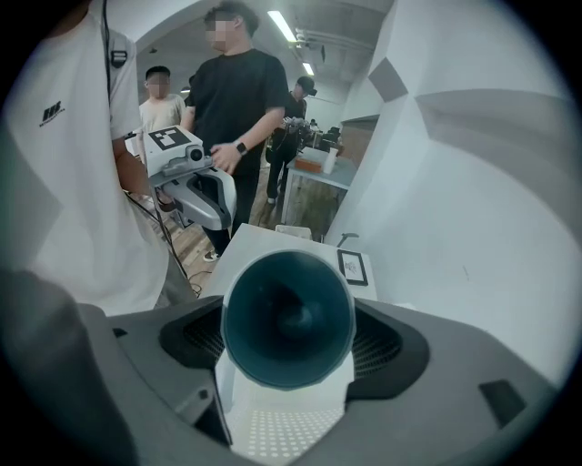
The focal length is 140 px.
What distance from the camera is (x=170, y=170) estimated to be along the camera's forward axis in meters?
0.138

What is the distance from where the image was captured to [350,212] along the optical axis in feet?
3.019

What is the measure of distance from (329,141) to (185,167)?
449.2cm

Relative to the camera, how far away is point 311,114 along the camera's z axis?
4167 mm

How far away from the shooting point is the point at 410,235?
20.46 inches

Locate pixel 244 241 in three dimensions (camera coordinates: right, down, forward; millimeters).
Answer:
(-186, 40, 535)

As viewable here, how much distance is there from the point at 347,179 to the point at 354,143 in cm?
146.4

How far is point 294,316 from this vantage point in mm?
112

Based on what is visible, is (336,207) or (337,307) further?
(336,207)

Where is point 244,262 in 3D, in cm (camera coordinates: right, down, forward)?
(-16.6, 11.1, 47.2)

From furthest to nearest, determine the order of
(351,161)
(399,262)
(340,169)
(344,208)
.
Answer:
(351,161) → (340,169) → (344,208) → (399,262)

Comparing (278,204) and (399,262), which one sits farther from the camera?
(278,204)

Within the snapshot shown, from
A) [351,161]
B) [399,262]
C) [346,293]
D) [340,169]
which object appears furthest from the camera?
[351,161]

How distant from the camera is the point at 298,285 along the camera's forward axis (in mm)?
102

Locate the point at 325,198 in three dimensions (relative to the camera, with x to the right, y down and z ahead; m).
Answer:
(0.644, -0.608, 2.463)

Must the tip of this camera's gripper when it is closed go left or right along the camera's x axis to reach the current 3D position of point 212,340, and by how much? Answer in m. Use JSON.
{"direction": "left", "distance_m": 0.037}

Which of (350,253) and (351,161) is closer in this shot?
(350,253)

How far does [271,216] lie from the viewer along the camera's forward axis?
6.214 ft

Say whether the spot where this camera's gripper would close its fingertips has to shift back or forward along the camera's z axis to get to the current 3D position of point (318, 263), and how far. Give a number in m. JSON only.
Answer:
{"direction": "back", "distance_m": 0.023}

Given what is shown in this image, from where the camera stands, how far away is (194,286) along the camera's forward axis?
1.015m

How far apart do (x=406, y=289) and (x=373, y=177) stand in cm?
59.6

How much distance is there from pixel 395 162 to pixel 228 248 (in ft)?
2.978

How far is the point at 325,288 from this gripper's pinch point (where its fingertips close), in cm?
3.8

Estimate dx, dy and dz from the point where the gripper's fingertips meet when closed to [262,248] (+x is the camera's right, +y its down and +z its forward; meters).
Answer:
(-0.103, 0.012, 0.424)

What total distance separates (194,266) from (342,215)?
57.01 inches

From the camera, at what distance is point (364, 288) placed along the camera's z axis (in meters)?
0.465

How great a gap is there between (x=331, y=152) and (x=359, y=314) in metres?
1.386
